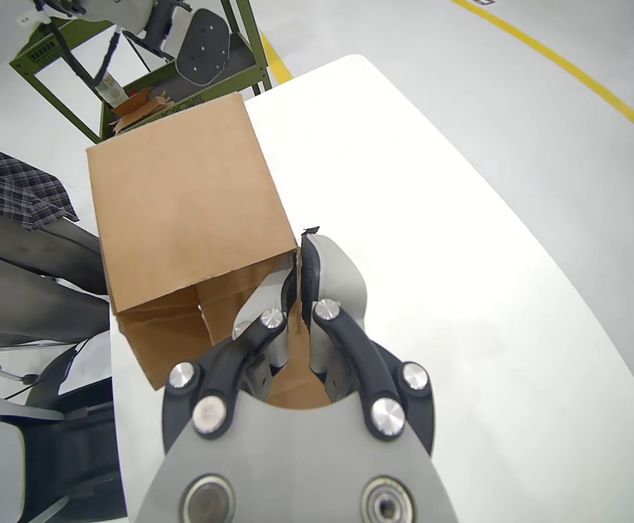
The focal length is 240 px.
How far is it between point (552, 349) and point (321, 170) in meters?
0.374

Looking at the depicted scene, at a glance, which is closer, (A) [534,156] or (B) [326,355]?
(B) [326,355]

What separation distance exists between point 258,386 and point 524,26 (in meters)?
2.359

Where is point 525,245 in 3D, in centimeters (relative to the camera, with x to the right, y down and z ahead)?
(27.3, -0.3, 27.4)

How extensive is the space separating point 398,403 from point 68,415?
3.252ft

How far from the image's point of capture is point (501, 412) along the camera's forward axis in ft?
0.719

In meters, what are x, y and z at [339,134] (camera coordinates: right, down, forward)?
(0.053, -0.193, 0.396)

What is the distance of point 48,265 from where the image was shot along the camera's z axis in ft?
1.770

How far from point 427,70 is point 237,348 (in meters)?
1.727

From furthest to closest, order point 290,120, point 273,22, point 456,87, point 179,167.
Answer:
point 273,22 > point 456,87 > point 290,120 > point 179,167

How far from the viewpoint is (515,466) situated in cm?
19.8

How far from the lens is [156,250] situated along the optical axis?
97 mm

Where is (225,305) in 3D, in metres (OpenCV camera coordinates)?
(-0.061, 0.042, 0.172)

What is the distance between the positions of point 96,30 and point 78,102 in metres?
2.053

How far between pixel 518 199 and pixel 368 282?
1.032 meters

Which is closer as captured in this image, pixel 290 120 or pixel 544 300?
pixel 544 300

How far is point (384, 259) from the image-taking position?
1.006 ft

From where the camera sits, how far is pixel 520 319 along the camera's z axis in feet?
0.813

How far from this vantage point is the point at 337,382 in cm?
7.6

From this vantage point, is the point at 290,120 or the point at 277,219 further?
the point at 290,120

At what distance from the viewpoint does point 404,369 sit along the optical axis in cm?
6.7

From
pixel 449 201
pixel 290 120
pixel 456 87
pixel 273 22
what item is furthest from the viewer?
pixel 273 22

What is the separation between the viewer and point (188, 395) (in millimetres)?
62
